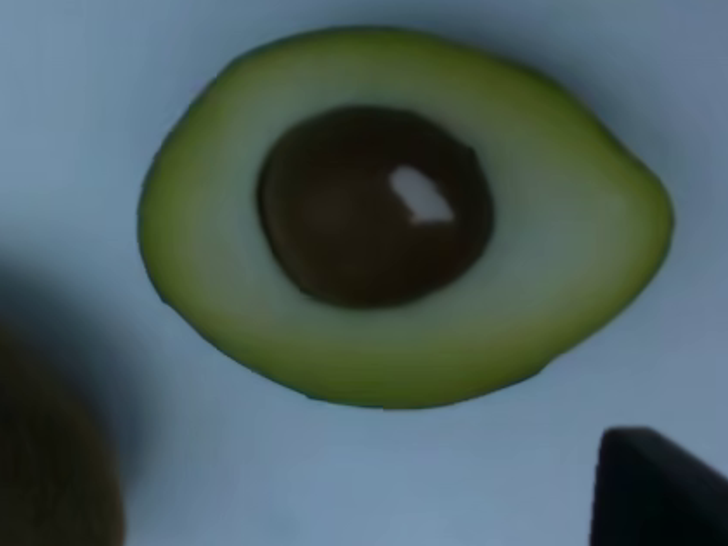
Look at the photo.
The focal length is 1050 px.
> If the wrist camera rolled 180 degrees about its lens axis, on which side of the green fruit located at column 387, row 215 would the brown kiwi located at column 6, row 461 appear, right or left?
(A) right
(B) left
A
> If a vertical line is drawn on the image halfway between the brown kiwi located at column 6, row 461 and the green fruit located at column 387, row 215, is the brown kiwi located at column 6, row 461 to its right or left?
(A) left
(B) right
A
> Cropping in from just one edge, from which edge, top or bottom, would the brown kiwi located at column 6, row 461 survive longer than the green fruit located at column 387, row 215?
(A) bottom
(B) top
B
> If you spun the picture half a turn, which of the green fruit located at column 387, row 215 or the brown kiwi located at column 6, row 461 would sit higher in the frame?
(A) the brown kiwi
(B) the green fruit
A
